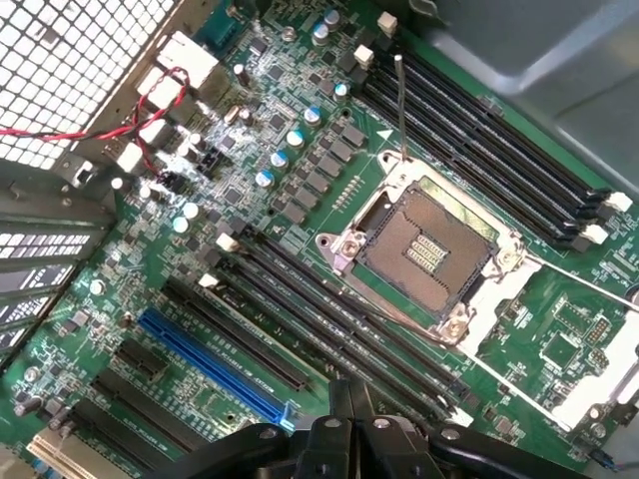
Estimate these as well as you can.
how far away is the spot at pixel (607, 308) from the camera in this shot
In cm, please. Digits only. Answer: 21.5
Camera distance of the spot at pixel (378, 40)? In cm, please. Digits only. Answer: 19.2
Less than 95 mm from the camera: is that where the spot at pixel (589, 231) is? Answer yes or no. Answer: No.
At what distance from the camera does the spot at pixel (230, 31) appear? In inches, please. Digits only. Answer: 8.1
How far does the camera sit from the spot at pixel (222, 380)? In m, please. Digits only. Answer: 0.203
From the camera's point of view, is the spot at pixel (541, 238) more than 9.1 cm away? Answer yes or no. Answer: Yes.
